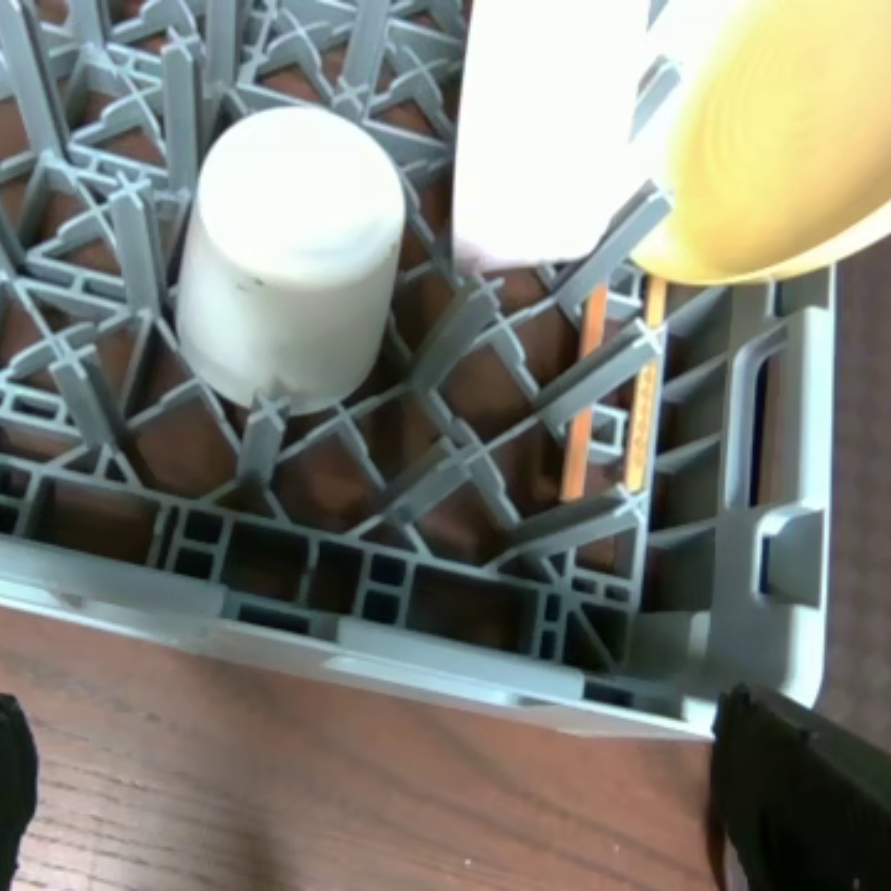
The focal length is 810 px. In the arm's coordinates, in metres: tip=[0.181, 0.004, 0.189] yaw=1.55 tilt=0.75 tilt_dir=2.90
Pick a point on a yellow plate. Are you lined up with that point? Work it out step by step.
Yellow plate: pixel (862, 97)
Going straight down, the gripper lands at: (246, 693)
Gap right in the image ~ 0.175 m
Gap up in the image ~ 0.183 m
Image right, in the arm's axes = (cos(yaw), sin(yaw)) = (cos(1.55), sin(1.55)) = (0.021, 1.000)
Image up, in the arm's axes = (-sin(yaw), cos(yaw)) = (-1.000, 0.021)
Move = gap right * image right + gap up * image up = 0.175 * (0.021, 1.000) + 0.183 * (-1.000, 0.021) = (-0.179, 0.179) m
Target = tip + move = (0.181, 0.004) + (-0.179, 0.179) = (0.002, 0.183) m
Distance to move = sqrt((-0.179)**2 + 0.179**2) = 0.253 m
Lined up (within 0.02 m)? 0.253 >= 0.02, so no
